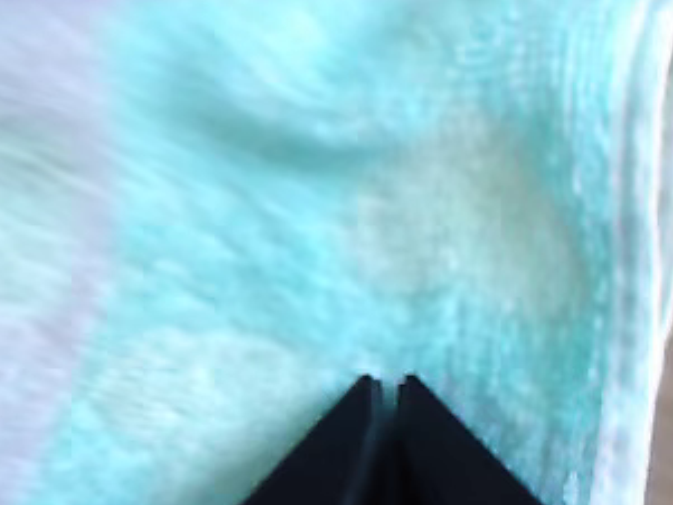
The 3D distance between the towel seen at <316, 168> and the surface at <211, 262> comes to 0.8 in.
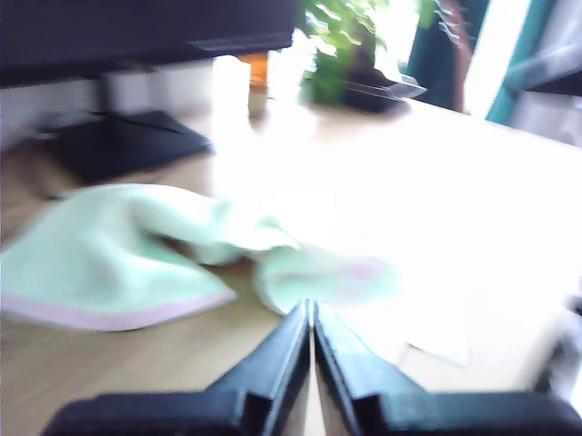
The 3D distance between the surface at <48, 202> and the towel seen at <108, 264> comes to 4.9 in.
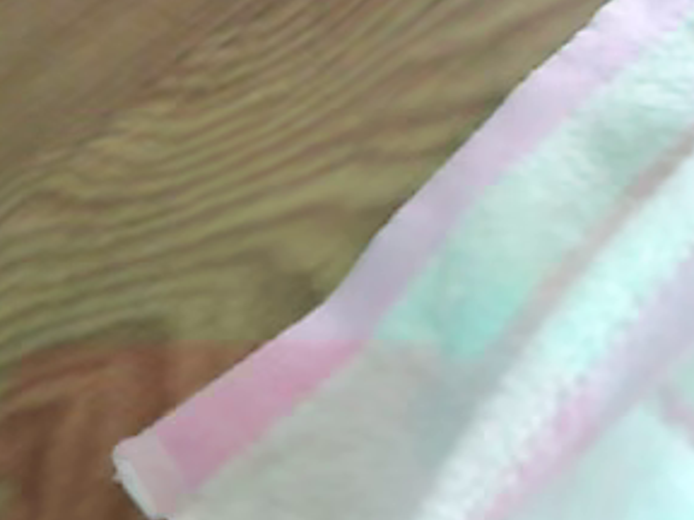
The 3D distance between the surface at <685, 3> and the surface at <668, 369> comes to 3.2 in.
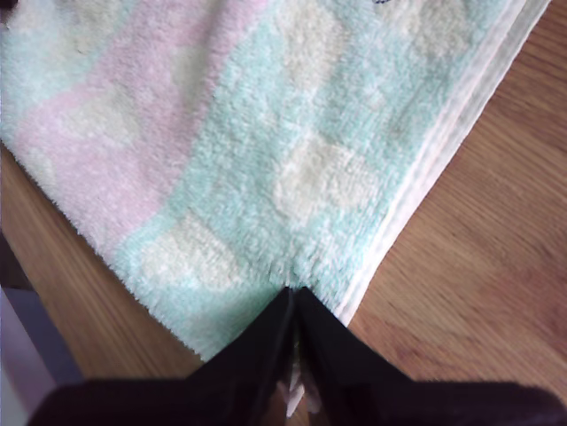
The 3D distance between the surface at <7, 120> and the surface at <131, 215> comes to 3.5 in.
